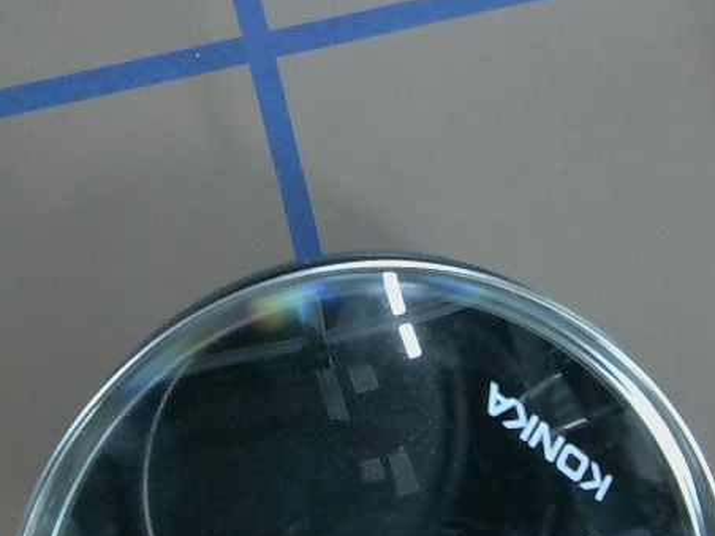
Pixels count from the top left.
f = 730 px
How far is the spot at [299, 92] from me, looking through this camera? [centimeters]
I'd say 27.0 centimeters.

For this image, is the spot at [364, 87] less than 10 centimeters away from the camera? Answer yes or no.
no

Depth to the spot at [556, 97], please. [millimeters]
It's 279 millimeters away.

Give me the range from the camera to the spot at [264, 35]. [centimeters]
The depth is 26.8 centimeters.

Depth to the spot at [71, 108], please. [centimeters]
Its depth is about 26.3 centimeters.

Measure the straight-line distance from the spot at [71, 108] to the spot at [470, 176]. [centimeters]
That's roughly 14.8 centimeters.

